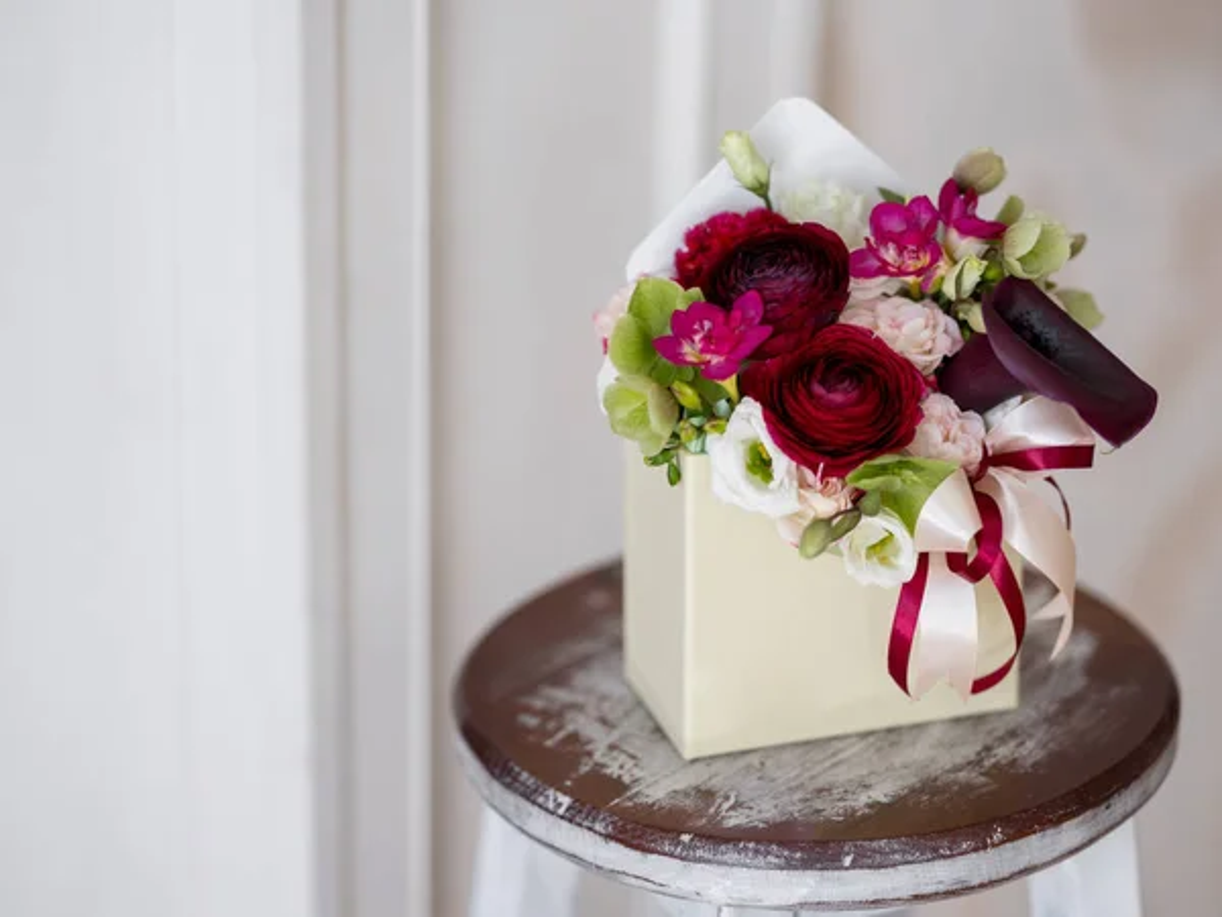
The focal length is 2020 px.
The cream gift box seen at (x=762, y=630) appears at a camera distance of 35.4 in.
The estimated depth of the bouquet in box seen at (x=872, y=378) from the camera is 31.7 in.
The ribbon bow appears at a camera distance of 33.2 in.
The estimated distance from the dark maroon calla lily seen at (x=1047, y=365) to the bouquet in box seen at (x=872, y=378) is 2.7 in.
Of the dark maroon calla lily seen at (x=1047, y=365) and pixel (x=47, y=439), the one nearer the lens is the dark maroon calla lily seen at (x=1047, y=365).
